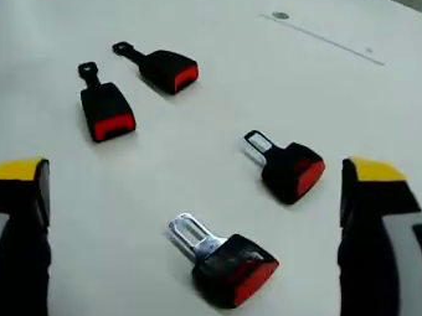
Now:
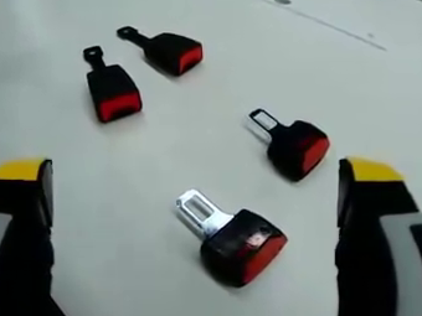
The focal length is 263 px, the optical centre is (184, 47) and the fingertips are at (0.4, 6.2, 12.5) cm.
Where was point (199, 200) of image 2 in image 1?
[191, 223]
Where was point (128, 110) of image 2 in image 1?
[122, 130]
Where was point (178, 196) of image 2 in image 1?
[170, 219]
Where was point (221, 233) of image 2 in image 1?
[213, 257]
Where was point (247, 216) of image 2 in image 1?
[239, 240]
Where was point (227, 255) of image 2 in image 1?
[218, 279]
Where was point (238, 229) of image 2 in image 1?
[230, 254]
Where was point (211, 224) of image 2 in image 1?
[203, 248]
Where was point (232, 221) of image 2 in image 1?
[224, 245]
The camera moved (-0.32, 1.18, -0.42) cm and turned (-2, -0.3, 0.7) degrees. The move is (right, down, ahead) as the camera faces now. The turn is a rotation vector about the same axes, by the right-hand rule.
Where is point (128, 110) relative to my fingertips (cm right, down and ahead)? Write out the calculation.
In image 1: (122, 130)
Lens distortion: too large to triangulate
Depth: about 26.6 cm
Right of the camera: about -5.9 cm
Down from the camera: about 6.6 cm
From the fingertips = (right, down, depth) - fingertips = (-5.9, 6.6, 26.6) - (0.4, 6.2, 12.5) = (-6.3, 0.4, 14.1) cm
Would closing now pinch that exact spot? no
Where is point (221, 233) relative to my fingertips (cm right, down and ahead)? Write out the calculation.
In image 1: (213, 257)
Lens distortion: too large to triangulate
Depth: about 14.3 cm
Right of the camera: about 2.5 cm
Down from the camera: about 12.5 cm
From the fingertips = (right, down, depth) - fingertips = (2.5, 12.5, 14.3) - (0.4, 6.2, 12.5) = (2.1, 6.3, 1.8) cm
Would closing now pinch that exact spot? no
